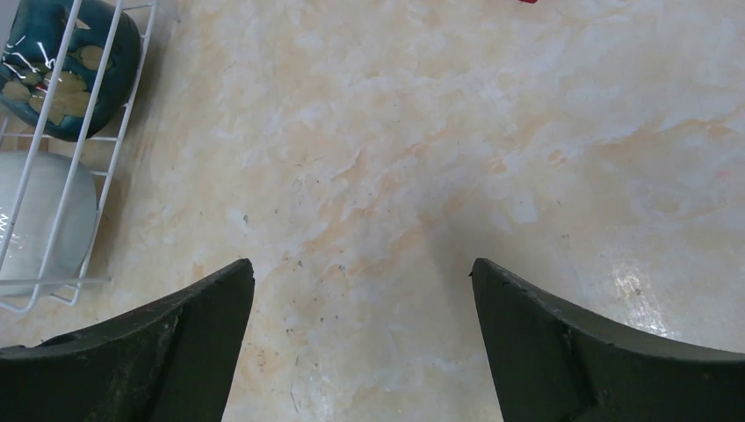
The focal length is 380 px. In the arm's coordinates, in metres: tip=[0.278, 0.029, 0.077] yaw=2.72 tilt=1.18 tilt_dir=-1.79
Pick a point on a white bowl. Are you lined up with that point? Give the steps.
White bowl: at (22, 265)
Spot straight below the gripper: (415, 280)
Error right in the picture ≈ -0.261 m
Error up in the picture ≈ 0.013 m
Picture right, in the arm's axes = (cos(yaw), sin(yaw)) = (cos(2.72), sin(2.72)) = (-0.912, 0.409)
Picture up, in the arm's axes = (-sin(yaw), cos(yaw)) = (-0.409, -0.912)
Move = error right × picture right + error up × picture up = -0.261 × (-0.912, 0.409) + 0.013 × (-0.409, -0.912) = (0.233, -0.119) m
New position = tip + move = (0.278, 0.029) + (0.233, -0.119) = (0.511, -0.090) m
Length of the move = √(0.233² + (-0.119)²) = 0.262 m
Lined up (within 0.02 m)? 0.262 ≥ 0.02, so no
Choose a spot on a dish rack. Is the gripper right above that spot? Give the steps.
Dish rack: at (73, 283)
Spot straight below the gripper: (415, 280)
Error right in the picture ≈ -0.259 m
Error up in the picture ≈ 0.004 m
Picture right, in the arm's axes = (cos(yaw), sin(yaw)) = (cos(2.72), sin(2.72)) = (-0.912, 0.409)
Picture up, in the arm's axes = (-sin(yaw), cos(yaw)) = (-0.409, -0.912)
Move = error right × picture right + error up × picture up = -0.259 × (-0.912, 0.409) + 0.004 × (-0.409, -0.912) = (0.235, -0.110) m
New position = tip + move = (0.278, 0.029) + (0.235, -0.110) = (0.513, -0.081) m
Length of the move = √(0.235² + (-0.110)²) = 0.259 m
Lined up (within 0.02 m)? 0.259 ≥ 0.02, so no
